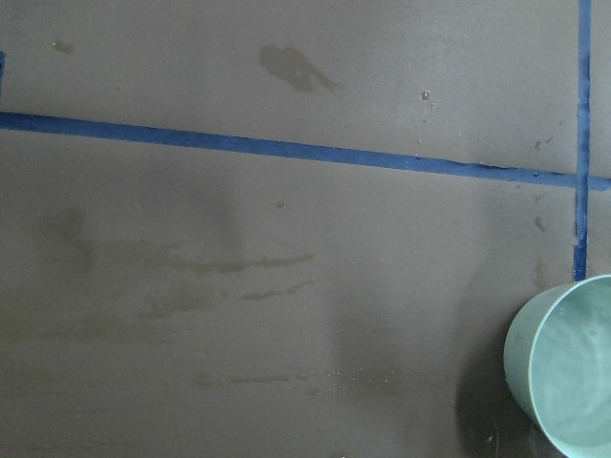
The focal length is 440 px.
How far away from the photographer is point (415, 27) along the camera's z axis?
306mm

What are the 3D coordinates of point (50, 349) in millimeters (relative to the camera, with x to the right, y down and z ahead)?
(-150, 69, 259)

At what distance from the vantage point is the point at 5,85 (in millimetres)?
261

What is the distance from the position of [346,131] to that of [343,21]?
74 mm

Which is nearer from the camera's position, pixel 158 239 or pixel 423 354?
pixel 158 239

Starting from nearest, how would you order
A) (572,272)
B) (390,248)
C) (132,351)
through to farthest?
(132,351) → (390,248) → (572,272)

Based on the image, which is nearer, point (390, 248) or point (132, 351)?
point (132, 351)

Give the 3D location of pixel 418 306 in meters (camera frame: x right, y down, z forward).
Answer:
(0.075, 0.050, 0.298)

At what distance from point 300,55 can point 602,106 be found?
22.8 centimetres

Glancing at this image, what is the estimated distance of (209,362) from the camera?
0.899 ft

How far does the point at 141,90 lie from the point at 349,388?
23.0 centimetres

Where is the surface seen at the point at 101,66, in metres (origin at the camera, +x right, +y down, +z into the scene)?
(-0.125, -0.101, 0.271)

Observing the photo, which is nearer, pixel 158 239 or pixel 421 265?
pixel 158 239

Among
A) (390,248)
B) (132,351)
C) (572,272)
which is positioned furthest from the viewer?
(572,272)

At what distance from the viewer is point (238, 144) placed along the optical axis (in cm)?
28.3

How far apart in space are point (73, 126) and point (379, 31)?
0.21 metres

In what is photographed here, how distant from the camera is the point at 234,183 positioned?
281 millimetres

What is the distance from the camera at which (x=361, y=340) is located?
290 millimetres

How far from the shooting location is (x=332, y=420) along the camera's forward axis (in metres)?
0.28

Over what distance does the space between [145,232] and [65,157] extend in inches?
2.53

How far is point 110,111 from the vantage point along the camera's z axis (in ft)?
0.89

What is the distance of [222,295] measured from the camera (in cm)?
27.7

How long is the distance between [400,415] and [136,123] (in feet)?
0.82
